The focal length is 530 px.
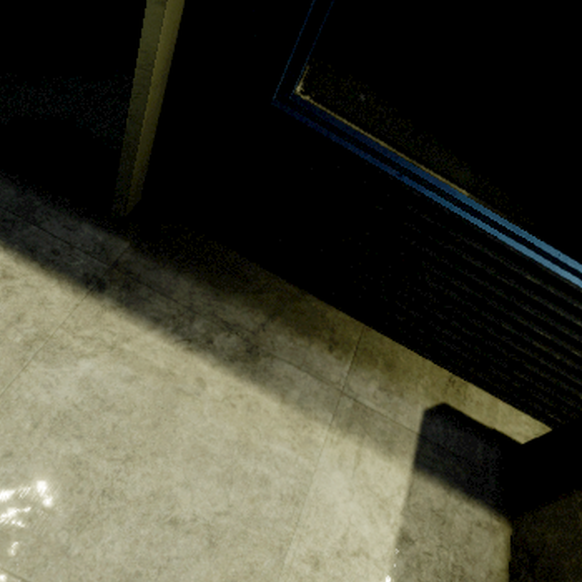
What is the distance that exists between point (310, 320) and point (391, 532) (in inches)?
43.4

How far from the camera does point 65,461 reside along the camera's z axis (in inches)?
82.5

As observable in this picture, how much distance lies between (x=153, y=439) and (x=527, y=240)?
1819mm

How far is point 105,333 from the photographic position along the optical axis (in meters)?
2.43

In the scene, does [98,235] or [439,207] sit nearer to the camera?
[439,207]

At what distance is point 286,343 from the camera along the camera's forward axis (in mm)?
2747

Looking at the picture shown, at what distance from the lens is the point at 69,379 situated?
2265 mm

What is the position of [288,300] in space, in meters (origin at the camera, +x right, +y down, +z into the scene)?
(-0.01, 0.05, 2.90)

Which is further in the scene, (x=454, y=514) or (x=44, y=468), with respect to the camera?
(x=454, y=514)

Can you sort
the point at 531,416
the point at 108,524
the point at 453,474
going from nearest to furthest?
the point at 108,524 < the point at 453,474 < the point at 531,416

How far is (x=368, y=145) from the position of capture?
2.25 m

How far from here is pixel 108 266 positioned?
2.62m

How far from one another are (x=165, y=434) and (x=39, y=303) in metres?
0.81

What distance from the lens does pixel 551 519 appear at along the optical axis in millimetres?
2350

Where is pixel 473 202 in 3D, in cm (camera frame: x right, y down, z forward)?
(81, -40, 230)

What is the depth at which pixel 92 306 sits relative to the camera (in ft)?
8.13

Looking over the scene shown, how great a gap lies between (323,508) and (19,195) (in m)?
2.07

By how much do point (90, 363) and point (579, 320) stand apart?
2224 mm

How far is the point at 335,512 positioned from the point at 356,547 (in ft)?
0.54

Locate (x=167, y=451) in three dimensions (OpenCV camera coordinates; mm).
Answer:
(-508, 661, 2249)

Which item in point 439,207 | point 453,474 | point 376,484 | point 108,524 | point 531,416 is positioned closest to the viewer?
point 108,524

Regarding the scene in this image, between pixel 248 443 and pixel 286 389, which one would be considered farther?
pixel 286 389

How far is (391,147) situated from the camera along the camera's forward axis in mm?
2268
